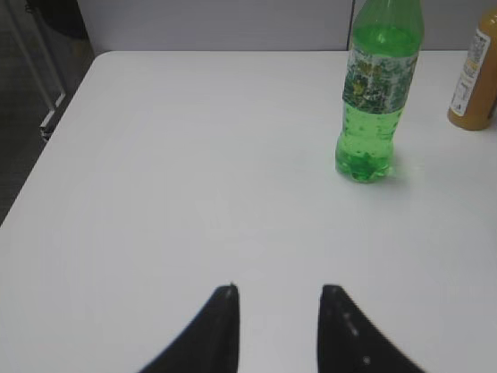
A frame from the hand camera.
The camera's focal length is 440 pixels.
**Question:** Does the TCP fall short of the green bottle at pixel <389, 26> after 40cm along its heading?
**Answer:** nope

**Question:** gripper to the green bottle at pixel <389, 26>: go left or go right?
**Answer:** right

